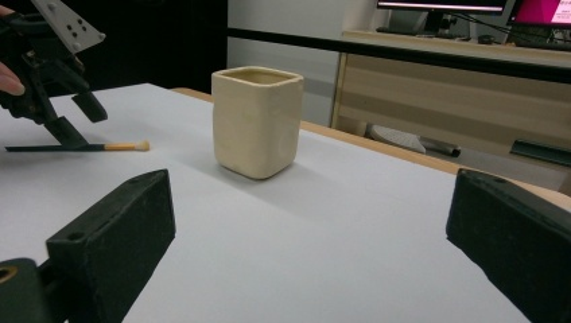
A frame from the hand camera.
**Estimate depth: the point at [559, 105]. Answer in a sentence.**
The estimated depth of the point at [559, 105] from the camera is 1064 mm.

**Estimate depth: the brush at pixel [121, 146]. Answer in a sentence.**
The estimated depth of the brush at pixel [121, 146] from the camera is 368 mm.

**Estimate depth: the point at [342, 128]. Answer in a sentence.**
The estimated depth of the point at [342, 128] from the camera is 1738 mm.

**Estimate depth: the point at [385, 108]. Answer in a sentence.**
The estimated depth of the point at [385, 108] from the camera is 1447 mm.

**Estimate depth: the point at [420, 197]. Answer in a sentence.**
The estimated depth of the point at [420, 197] from the camera is 321 mm.

